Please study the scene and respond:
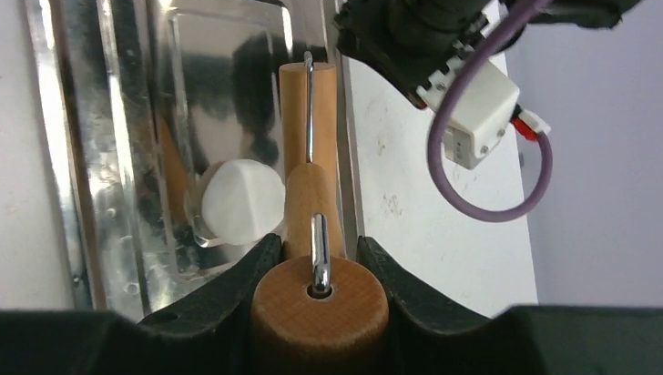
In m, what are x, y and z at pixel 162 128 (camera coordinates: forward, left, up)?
(0.282, 0.122, 0.042)

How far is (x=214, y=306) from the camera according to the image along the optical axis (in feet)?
0.26

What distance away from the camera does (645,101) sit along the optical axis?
1.871 ft

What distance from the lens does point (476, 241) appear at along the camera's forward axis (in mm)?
590

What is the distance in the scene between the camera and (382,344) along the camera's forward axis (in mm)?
83

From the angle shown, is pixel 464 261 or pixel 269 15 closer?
pixel 269 15

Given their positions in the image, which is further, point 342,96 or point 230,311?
point 342,96

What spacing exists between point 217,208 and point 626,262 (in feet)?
2.24

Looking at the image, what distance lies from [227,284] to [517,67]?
72.8 centimetres

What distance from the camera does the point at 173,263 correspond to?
287 mm

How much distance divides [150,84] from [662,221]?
0.72 meters

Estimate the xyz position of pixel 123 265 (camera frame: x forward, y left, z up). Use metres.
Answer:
(0.264, 0.142, -0.053)

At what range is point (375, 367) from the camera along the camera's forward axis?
84mm

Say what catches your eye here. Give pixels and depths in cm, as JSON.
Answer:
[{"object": "dough", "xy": [233, 199], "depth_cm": 28.8}]

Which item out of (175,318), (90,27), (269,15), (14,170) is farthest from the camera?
(269,15)

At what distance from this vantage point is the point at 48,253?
0.774ft

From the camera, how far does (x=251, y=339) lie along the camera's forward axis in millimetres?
87

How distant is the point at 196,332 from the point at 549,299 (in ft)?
2.83
